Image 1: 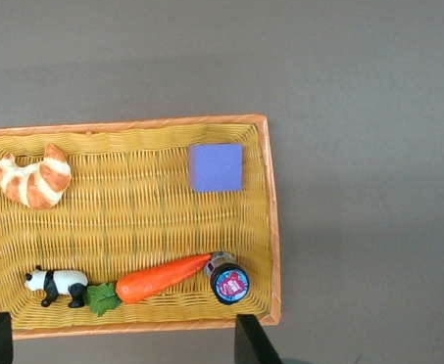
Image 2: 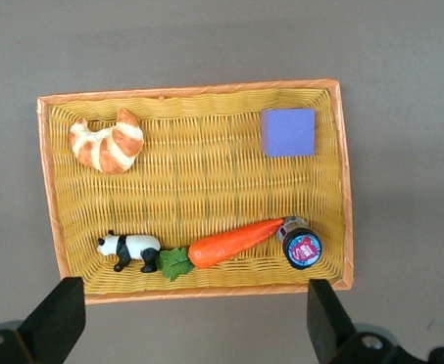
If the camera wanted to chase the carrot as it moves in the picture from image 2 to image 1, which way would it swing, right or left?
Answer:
Left
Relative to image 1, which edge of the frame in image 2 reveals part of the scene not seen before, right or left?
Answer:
Left
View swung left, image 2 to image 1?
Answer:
No
